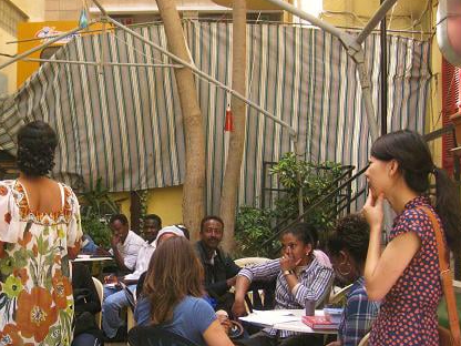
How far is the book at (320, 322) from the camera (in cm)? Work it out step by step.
Endpoints: (303, 323), (337, 322)
Physical span ≈ 18.4 cm
Apparent span = √((337 − 303)² + (323 − 322)²) = 34 px
Focal length ≈ 800 px
Distance = focal length × physical span / apparent span = 800 × 18.4 / 34 = 432.9 cm
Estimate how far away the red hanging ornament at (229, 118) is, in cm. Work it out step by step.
Endpoints: (229, 104), (229, 132)
Physical span ≈ 31.7 cm
Apparent span = 132 − 104 = 28 px
Distance = focal length × physical span / apparent span = 800 × 31.7 / 28 = 905.7 cm
